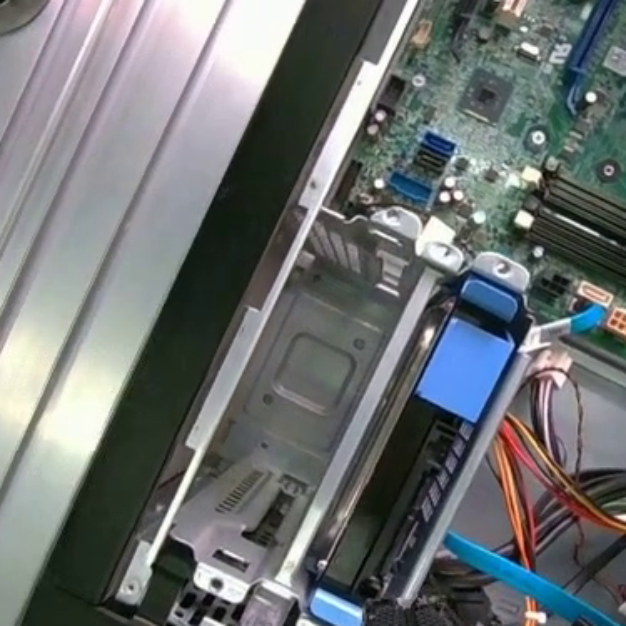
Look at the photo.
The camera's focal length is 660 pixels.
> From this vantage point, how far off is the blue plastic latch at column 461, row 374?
197 millimeters
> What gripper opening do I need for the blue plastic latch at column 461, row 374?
22 millimeters
